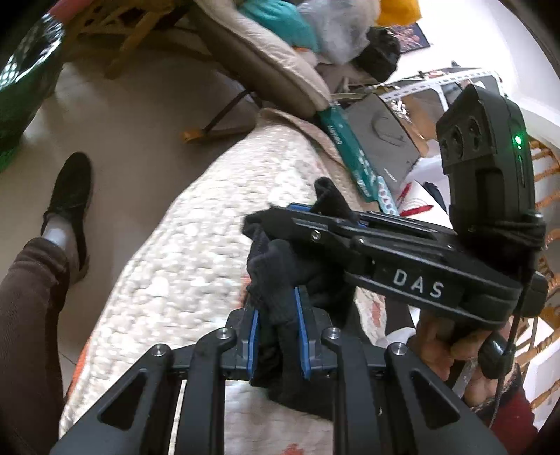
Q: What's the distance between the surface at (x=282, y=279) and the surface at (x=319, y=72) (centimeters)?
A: About 83.5 cm
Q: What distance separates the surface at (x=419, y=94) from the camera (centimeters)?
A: About 77.4 cm
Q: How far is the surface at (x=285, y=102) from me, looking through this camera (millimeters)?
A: About 469 mm
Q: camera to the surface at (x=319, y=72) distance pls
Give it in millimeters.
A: About 630 mm
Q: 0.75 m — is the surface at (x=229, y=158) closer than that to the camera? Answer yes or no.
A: Yes
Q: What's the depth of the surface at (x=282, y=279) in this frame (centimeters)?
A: About 10.5 cm
